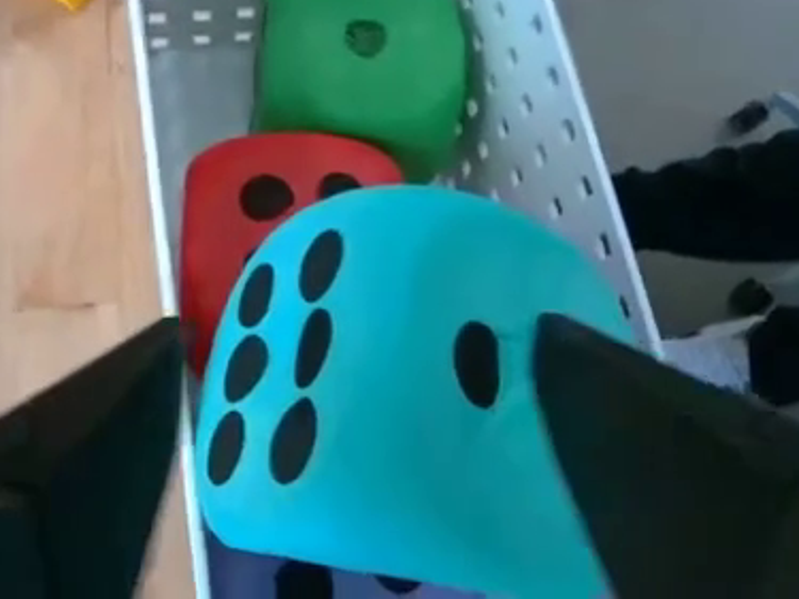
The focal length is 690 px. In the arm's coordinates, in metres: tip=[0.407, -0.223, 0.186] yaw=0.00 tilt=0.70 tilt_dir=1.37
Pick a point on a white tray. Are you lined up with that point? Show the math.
White tray: at (555, 88)
Spot straight below the gripper: (344, 357)
Error right in the picture ≈ 0.089 m
Error up in the picture ≈ 0.101 m
Picture right, in the arm's axes = (cos(yaw), sin(yaw)) = (cos(0.00), sin(0.00)) = (1.000, 0.000)
Picture up, in the arm's axes = (-sin(yaw), cos(yaw)) = (0.000, 1.000)
Move = error right × picture right + error up × picture up = 0.089 × (1.000, 0.000) + 0.101 × (0.000, 1.000) = (0.089, 0.101) m
Target = tip + move = (0.407, -0.223) + (0.089, 0.101) = (0.496, -0.122) m
Length of the move = √(0.089² + 0.101²) = 0.135 m
Lined up (within 0.02 m)? 0.135 ≥ 0.02, so no
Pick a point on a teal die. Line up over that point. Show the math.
Teal die: at (393, 391)
Spot straight below the gripper: (344, 357)
Error right in the picture ≈ 0.007 m
Error up in the picture ≈ -0.007 m
Picture right, in the arm's axes = (cos(yaw), sin(yaw)) = (cos(0.00), sin(0.00)) = (1.000, 0.000)
Picture up, in the arm's axes = (-sin(yaw), cos(yaw)) = (0.000, 1.000)
Move = error right × picture right + error up × picture up = 0.007 × (1.000, 0.000) + (-0.007) × (0.000, 1.000) = (0.007, -0.007) m
Target = tip + move = (0.407, -0.223) + (0.007, -0.007) = (0.414, -0.230) m
Length of the move = √(0.007² + (-0.007)²) = 0.010 m
Already lined up (within 0.02 m)? 0.010 < 0.02, so yes
